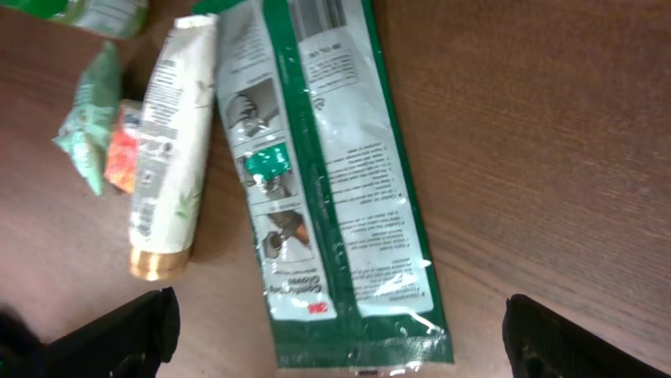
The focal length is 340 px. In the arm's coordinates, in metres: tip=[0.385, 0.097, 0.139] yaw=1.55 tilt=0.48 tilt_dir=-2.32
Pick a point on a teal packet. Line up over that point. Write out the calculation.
Teal packet: pixel (85, 131)
Going straight down, the gripper lands at: (410, 219)
Error right in the image ≈ -0.267 m
Error up in the image ≈ 0.059 m
Image right, in the arm's axes = (cos(yaw), sin(yaw)) = (cos(1.55), sin(1.55)) = (0.021, 1.000)
Image up, in the arm's axes = (-sin(yaw), cos(yaw)) = (-1.000, 0.021)
Move = error right × image right + error up × image up = -0.267 × (0.021, 1.000) + 0.059 × (-1.000, 0.021) = (-0.065, -0.266) m
Goal = tip + move = (0.385, 0.097) + (-0.065, -0.266) = (0.320, -0.169) m
Length of the move = √((-0.065)² + (-0.266)²) = 0.274 m
Lined up already (within 0.02 m)? 0.274 ≥ 0.02, so no
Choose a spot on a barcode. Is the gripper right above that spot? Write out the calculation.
Barcode: pixel (318, 15)
Going straight down, the gripper lands at: (410, 219)
Error right in the image ≈ -0.064 m
Error up in the image ≈ 0.135 m
Image right, in the arm's axes = (cos(yaw), sin(yaw)) = (cos(1.55), sin(1.55)) = (0.021, 1.000)
Image up, in the arm's axes = (-sin(yaw), cos(yaw)) = (-1.000, 0.021)
Move = error right × image right + error up × image up = -0.064 × (0.021, 1.000) + 0.135 × (-1.000, 0.021) = (-0.136, -0.061) m
Goal = tip + move = (0.385, 0.097) + (-0.136, -0.061) = (0.249, 0.036) m
Length of the move = √((-0.136)² + (-0.061)²) = 0.149 m
Lined up (within 0.02 m)? 0.149 ≥ 0.02, so no
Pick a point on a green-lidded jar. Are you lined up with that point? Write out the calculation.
Green-lidded jar: pixel (110, 17)
Going straight down, the gripper lands at: (410, 219)
Error right in the image ≈ -0.245 m
Error up in the image ≈ 0.154 m
Image right, in the arm's axes = (cos(yaw), sin(yaw)) = (cos(1.55), sin(1.55)) = (0.021, 1.000)
Image up, in the arm's axes = (-sin(yaw), cos(yaw)) = (-1.000, 0.021)
Move = error right × image right + error up × image up = -0.245 × (0.021, 1.000) + 0.154 × (-1.000, 0.021) = (-0.159, -0.242) m
Goal = tip + move = (0.385, 0.097) + (-0.159, -0.242) = (0.226, -0.145) m
Length of the move = √((-0.159)² + (-0.242)²) = 0.290 m
Lined up (within 0.02 m)? 0.290 ≥ 0.02, so no
